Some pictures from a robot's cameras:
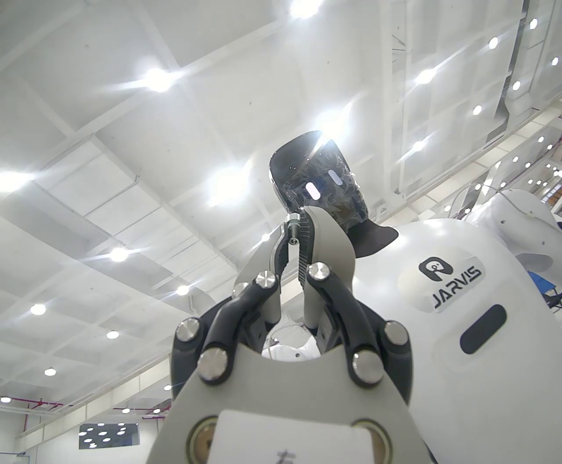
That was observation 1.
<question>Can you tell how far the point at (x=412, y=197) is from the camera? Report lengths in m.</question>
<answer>The camera is separated from the point at (x=412, y=197) by 5.01 m.</answer>
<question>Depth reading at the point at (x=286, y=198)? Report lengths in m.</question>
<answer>Looking through the camera, the point at (x=286, y=198) is about 0.41 m away.</answer>
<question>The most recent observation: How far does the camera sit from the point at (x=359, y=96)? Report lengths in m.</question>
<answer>The depth at the point at (x=359, y=96) is 3.32 m.</answer>
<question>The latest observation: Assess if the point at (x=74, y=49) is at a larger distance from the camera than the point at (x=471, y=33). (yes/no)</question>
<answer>no</answer>
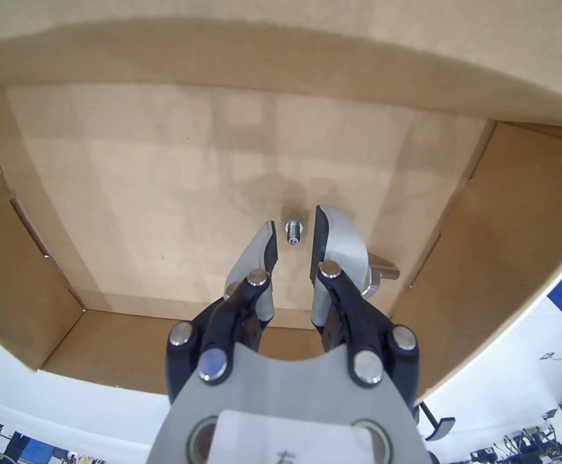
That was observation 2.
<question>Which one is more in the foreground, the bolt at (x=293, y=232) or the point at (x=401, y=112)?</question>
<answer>Of the bolt at (x=293, y=232) and the point at (x=401, y=112), the lower depth value goes to the point at (x=401, y=112).</answer>
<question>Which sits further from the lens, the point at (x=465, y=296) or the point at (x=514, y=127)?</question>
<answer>In this photo, of the point at (x=514, y=127) and the point at (x=465, y=296), the more distant one is the point at (x=465, y=296).</answer>
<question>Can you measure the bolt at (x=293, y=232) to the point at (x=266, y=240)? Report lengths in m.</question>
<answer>As the crow flies, the bolt at (x=293, y=232) to the point at (x=266, y=240) is 0.03 m.</answer>
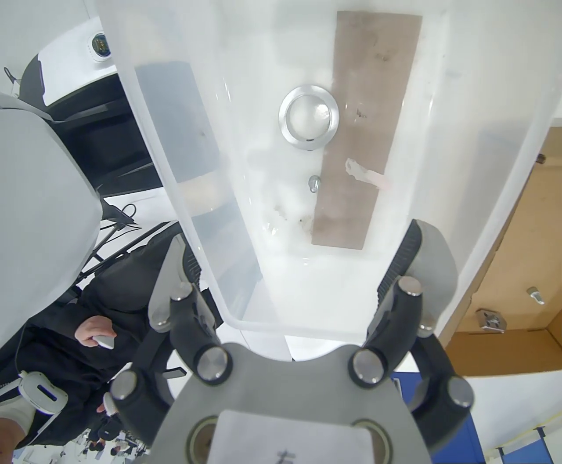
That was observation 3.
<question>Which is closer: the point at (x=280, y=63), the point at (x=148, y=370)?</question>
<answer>From the camera's viewpoint, the closer of the point at (x=280, y=63) and the point at (x=148, y=370) is the point at (x=148, y=370).</answer>
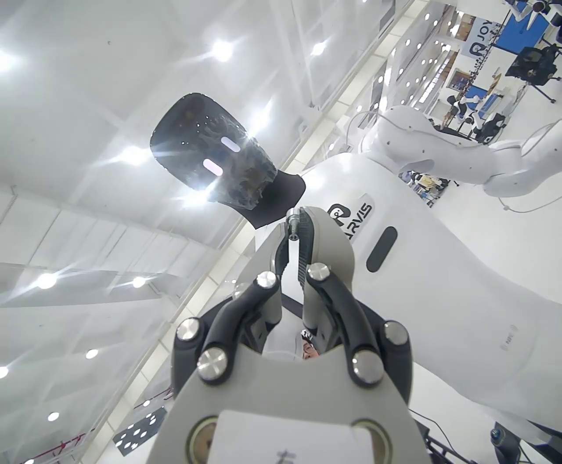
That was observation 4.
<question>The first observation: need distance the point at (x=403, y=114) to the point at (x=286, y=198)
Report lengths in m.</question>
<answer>Straight-line distance, the point at (x=403, y=114) to the point at (x=286, y=198): 4.22 m.</answer>
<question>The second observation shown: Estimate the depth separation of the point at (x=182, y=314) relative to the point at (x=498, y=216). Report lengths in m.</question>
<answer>The distance from the camera to the point at (x=182, y=314) minus the distance to the point at (x=498, y=216) comes out to 0.09 m.</answer>
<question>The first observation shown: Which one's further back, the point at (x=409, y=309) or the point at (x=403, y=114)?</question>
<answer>Between the point at (x=409, y=309) and the point at (x=403, y=114), the object deeper in the scene is the point at (x=403, y=114).</answer>
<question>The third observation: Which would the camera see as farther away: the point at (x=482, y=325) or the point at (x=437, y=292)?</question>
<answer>Of the point at (x=482, y=325) and the point at (x=437, y=292), the one with the larger depth is the point at (x=482, y=325).</answer>
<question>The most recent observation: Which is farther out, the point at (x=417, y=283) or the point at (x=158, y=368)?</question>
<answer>For the point at (x=417, y=283) versus the point at (x=158, y=368), the deeper object is the point at (x=158, y=368).</answer>
